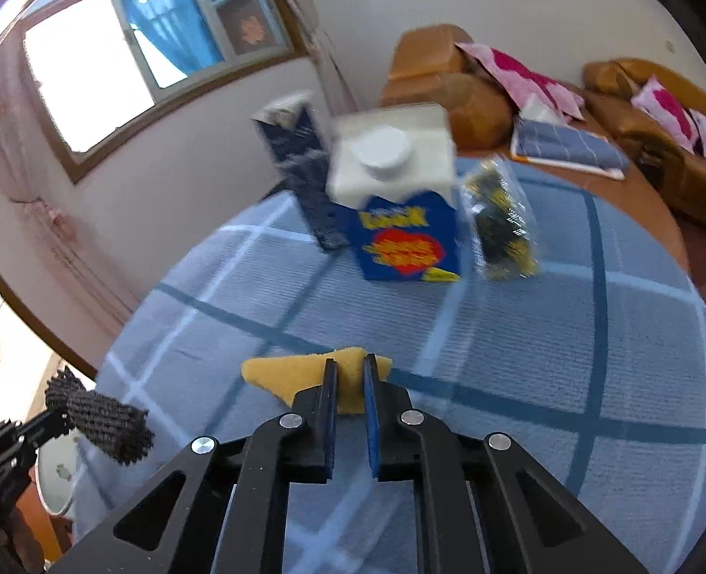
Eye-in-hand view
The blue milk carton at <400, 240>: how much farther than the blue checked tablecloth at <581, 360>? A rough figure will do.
The blue milk carton at <400, 240> is 2 inches farther back.
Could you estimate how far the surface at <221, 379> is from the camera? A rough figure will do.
The depth is 7 inches.
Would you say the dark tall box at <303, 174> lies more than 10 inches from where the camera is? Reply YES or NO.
NO
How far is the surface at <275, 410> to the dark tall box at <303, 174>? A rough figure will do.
About 6 inches.
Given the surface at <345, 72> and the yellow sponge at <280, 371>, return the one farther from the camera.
The surface at <345, 72> is further.
